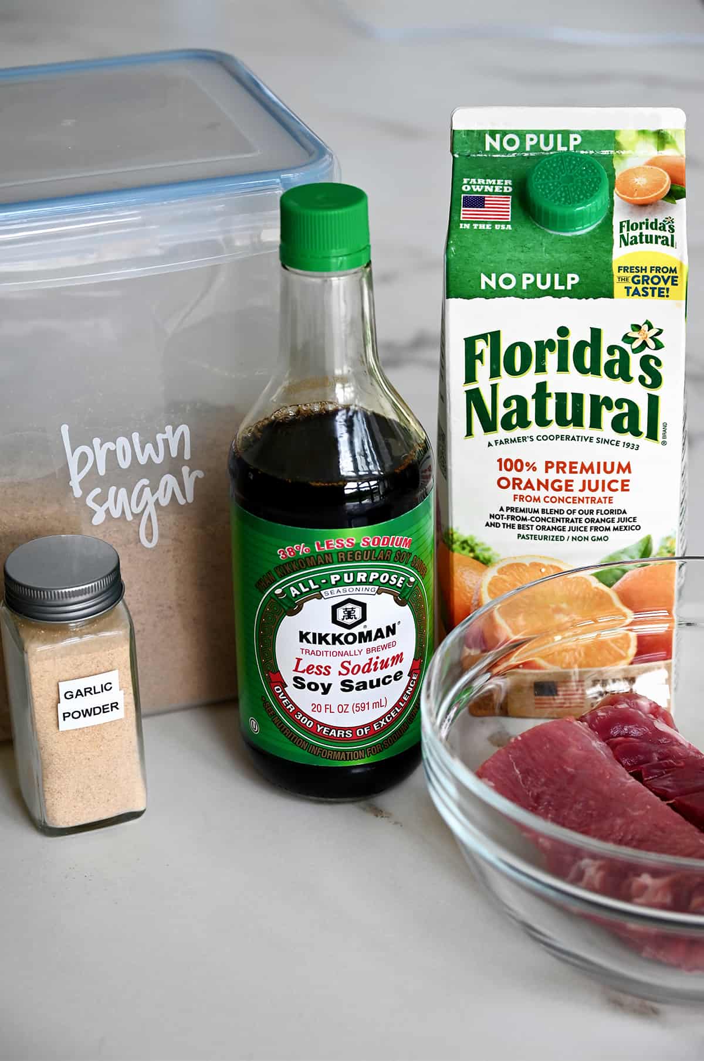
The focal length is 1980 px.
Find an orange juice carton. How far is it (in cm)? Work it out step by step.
Location: (565, 383)
Endpoints: (565, 107), (565, 710)
Apparent size = 710 − 107 = 603 px
Real size ≈ 22.9 cm
Depth = focal length × real size ÷ apparent size = 1980 × 22.9 ÷ 603 = 75.2 cm
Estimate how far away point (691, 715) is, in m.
0.807
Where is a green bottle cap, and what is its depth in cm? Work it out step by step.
Location: (325, 228)
Endpoints: (281, 217), (368, 238)
Apparent size = √((368 − 281)² + (238 − 217)²) = 89 px
Real size ≈ 3.1 cm
Depth = focal length × real size ÷ apparent size = 1980 × 3.1 ÷ 89 = 69.0 cm
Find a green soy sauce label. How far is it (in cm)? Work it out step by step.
Location: (334, 635)
Endpoints: (325, 764), (342, 529)
Apparent size = √((342 − 325)² + (764 − 529)²) = 236 px
Real size ≈ 8.7 cm
Depth = focal length × real size ÷ apparent size = 1980 × 8.7 ÷ 236 = 73.0 cm
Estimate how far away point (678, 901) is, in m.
0.631
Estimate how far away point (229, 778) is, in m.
0.787
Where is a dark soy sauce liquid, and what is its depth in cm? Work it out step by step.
Location: (331, 497)
Endpoints: (328, 408), (335, 797)
Apparent size = √((335 − 328)² + (797 − 408)²) = 389 px
Real size ≈ 14.2 cm
Depth = focal length × real size ÷ apparent size = 1980 × 14.2 ÷ 389 = 72.3 cm
